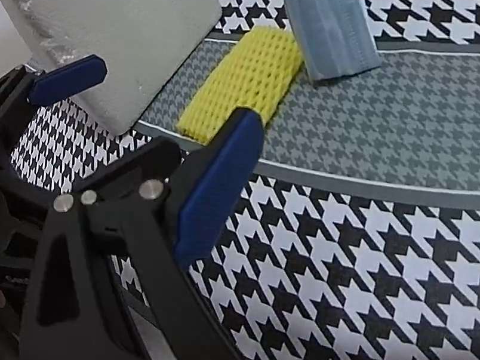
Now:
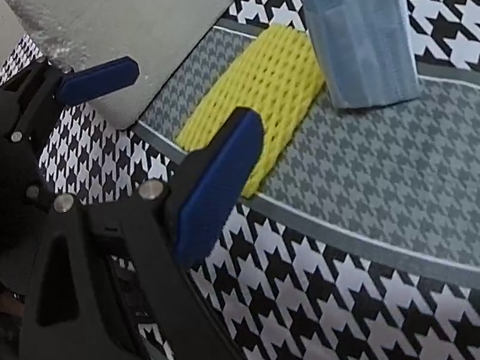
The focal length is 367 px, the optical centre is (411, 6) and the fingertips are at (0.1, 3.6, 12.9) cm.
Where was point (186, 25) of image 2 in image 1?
[179, 39]
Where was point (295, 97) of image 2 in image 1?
[277, 76]
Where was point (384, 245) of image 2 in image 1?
[361, 180]
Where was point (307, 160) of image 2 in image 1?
[291, 125]
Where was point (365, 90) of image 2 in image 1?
[334, 59]
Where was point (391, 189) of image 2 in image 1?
[362, 136]
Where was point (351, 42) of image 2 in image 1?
[318, 14]
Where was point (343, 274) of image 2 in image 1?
[328, 211]
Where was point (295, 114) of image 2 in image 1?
[278, 90]
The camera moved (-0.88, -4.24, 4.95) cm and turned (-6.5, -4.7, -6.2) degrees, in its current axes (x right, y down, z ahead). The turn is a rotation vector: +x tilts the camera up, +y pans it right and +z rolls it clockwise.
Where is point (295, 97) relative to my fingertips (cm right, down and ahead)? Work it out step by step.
Match in image 1: (277, 76)
Lens distortion: small
Without the rotation = (277, 76) rotated by (6.5, 4.7, 6.2) degrees = (307, 20)
Parallax in y = 20 - 97 = -77 px
Pixels from centre = 20 - 6 = 14 px
Depth = (focal length * move down - pixels from centre * move ahead) / parallax = (367 * (-4.24) - 14 * 4.95) / (-77) = (-1556.08 - 69.3) / (-77) = -1625.38 / (-77) = 21.1 cm
Right of the camera ≈ -7.1 cm
Down from the camera ≈ 5.5 cm
From the fingertips = (right, down, depth) - fingertips = (-7.1, 5.5, 21.1) - (0.1, 3.6, 12.9) = (-7.2, 1.9, 8.2) cm
Between the fingers? no
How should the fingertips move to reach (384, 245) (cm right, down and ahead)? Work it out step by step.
Match in image 1: (361, 180)
Lens distortion: too large to triangulate
Estimated depth ≈ 15.0 cm
Right of the camera ≈ -1.3 cm
Down from the camera ≈ 11.5 cm
From the fingertips = (right, down, depth) - fingertips = (-1.3, 11.5, 15.0) - (0.1, 3.6, 12.9) = (-1.4, 7.9, 2.1) cm
Between the fingers? no
